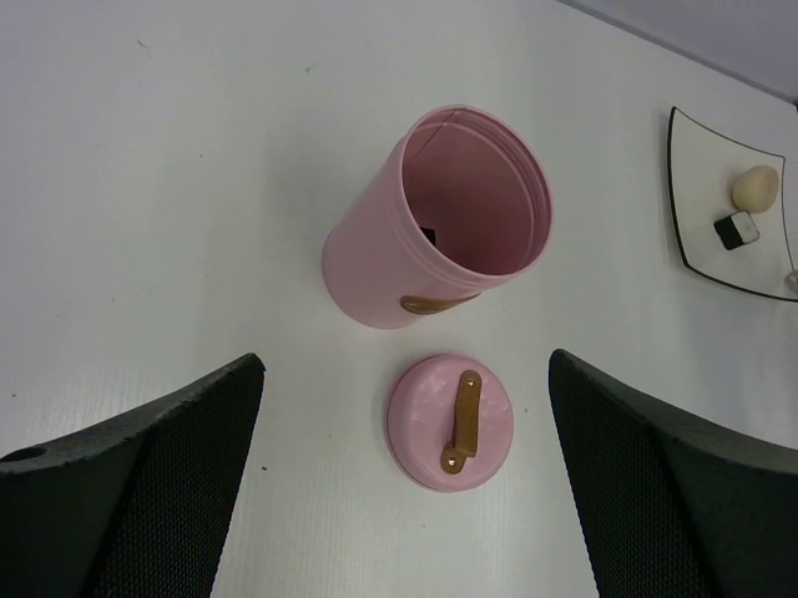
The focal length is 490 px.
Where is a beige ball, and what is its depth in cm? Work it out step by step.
Pixel: (754, 189)
Edges: (755, 166), (755, 212)
Size in pixels = 212 - 166 = 46 px
True size: about 5.9 cm
Depth = focal length * true size / size in pixels = 490 * 5.9 / 46 = 62.8 cm
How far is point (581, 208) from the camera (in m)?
0.526
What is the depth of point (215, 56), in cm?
39.6
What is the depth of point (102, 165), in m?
0.342
